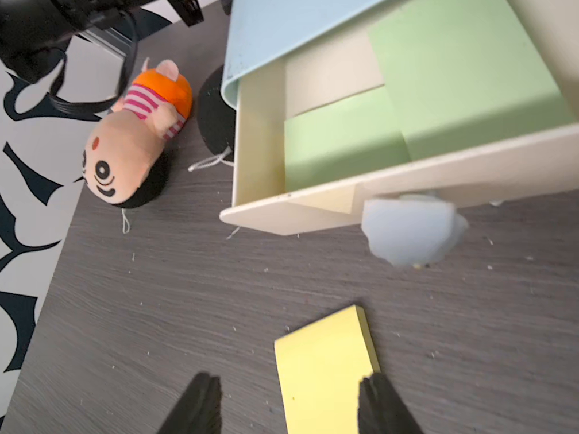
> Suppose the plush toy gets nudged to the left in the picture; would it end up more centred?
A) no
B) yes
A
> To hide the plush toy, which half of the photo should you cover, the left or right?
A) right
B) left
B
